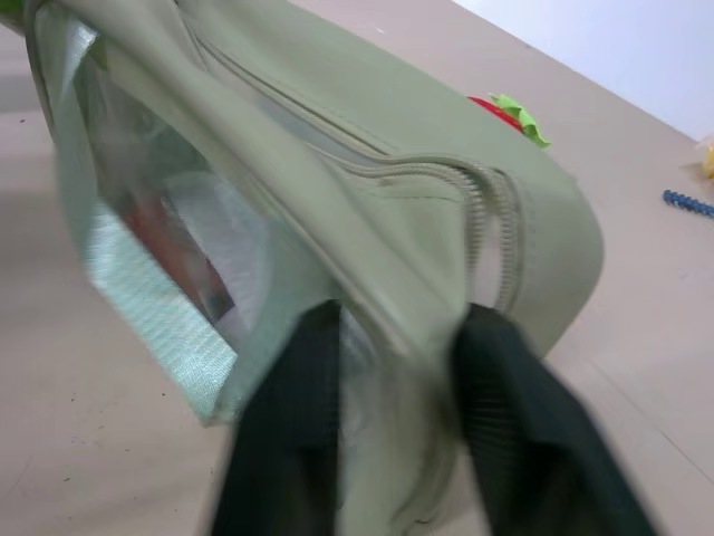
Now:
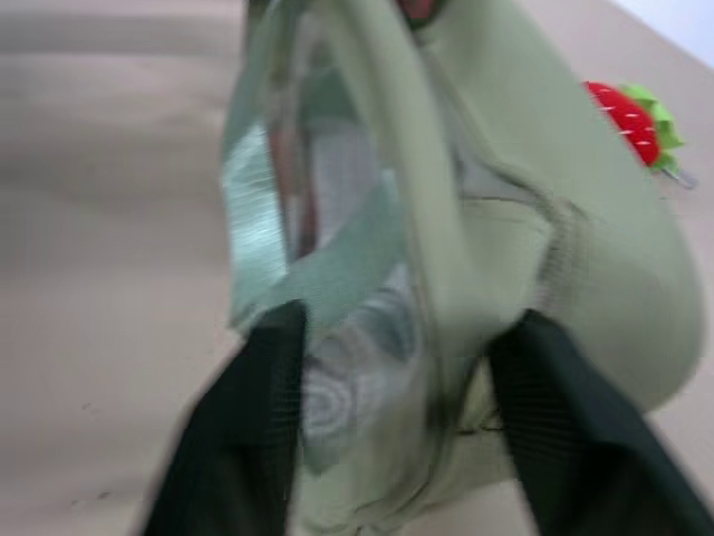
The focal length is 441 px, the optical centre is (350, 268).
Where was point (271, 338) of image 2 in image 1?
on the gripper
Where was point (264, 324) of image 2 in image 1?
on the gripper
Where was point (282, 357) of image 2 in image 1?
on the gripper
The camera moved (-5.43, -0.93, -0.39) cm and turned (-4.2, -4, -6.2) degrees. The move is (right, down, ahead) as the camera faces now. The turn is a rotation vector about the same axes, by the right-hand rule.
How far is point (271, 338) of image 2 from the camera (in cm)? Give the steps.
In image 1: it moves with the camera, so can't triangulate
Depth: about 7.8 cm
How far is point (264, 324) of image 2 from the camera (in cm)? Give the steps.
In image 1: it moves with the camera, so can't triangulate
Depth: about 8.4 cm
